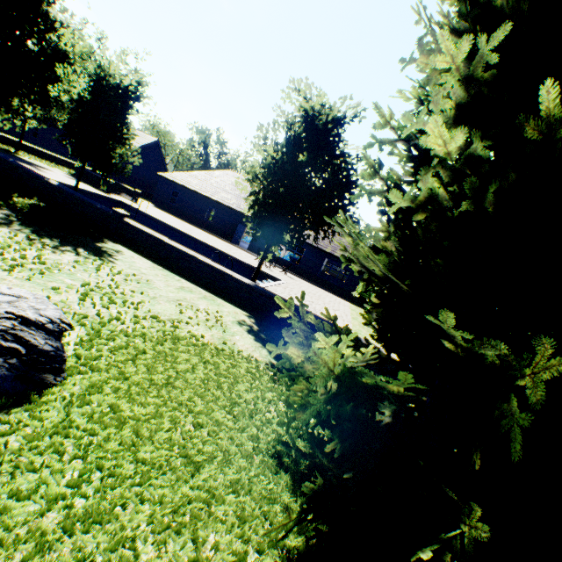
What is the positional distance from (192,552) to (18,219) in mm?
9298

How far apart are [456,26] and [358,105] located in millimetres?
7318

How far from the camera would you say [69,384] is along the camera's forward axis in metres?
3.15

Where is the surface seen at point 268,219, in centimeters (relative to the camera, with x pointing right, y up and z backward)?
(-48, 230, -1059)

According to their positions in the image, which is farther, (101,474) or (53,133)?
(53,133)

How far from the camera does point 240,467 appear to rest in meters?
3.18

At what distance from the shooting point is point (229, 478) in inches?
117

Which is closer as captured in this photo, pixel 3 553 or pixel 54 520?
pixel 3 553

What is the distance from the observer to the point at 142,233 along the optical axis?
1027cm

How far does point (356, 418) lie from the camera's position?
9.04 feet

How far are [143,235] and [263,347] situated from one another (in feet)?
21.6

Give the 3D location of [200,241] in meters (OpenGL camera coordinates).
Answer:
(-5.95, 2.96, -20.81)

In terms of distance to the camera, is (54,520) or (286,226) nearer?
(54,520)

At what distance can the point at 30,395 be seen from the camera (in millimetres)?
2848

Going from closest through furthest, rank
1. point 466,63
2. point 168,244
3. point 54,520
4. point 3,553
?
point 3,553 < point 54,520 < point 466,63 < point 168,244

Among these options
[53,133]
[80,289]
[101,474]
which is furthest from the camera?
[53,133]

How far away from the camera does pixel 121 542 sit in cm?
209

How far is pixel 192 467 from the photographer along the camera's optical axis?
289 cm

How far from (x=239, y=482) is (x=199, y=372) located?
6.22 feet

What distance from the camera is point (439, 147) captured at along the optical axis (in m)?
2.73

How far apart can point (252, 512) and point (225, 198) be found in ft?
103

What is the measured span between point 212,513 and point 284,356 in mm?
1659

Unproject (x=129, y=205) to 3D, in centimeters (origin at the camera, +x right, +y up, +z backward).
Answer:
(-1187, 595, -2202)
